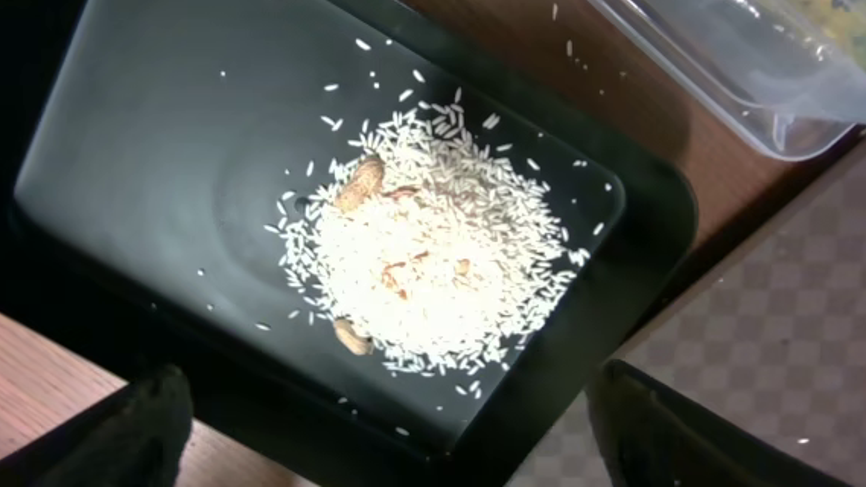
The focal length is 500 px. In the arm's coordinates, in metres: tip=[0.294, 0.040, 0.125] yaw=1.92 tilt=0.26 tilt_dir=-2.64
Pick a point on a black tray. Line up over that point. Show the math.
Black tray: pixel (163, 127)
Spot straight below the gripper: (395, 235)
Offset right in the image ≈ -0.106 m
Offset up in the image ≈ 0.046 m
Image right, in the arm's axes = (cos(yaw), sin(yaw)) = (cos(1.92), sin(1.92)) = (-0.342, 0.940)
Image up, in the arm's axes = (-sin(yaw), cos(yaw)) = (-0.940, -0.342)
Move = offset right * image right + offset up * image up = -0.106 * (-0.342, 0.940) + 0.046 * (-0.940, -0.342) = (-0.007, -0.115) m
Target = tip + move = (0.294, 0.040) + (-0.007, -0.115) = (0.287, -0.075) m
Distance to move = sqrt((-0.007)^2 + (-0.115)^2) = 0.115 m
Lined up to begin with (within 0.02 m)? 0.115 >= 0.02, so no
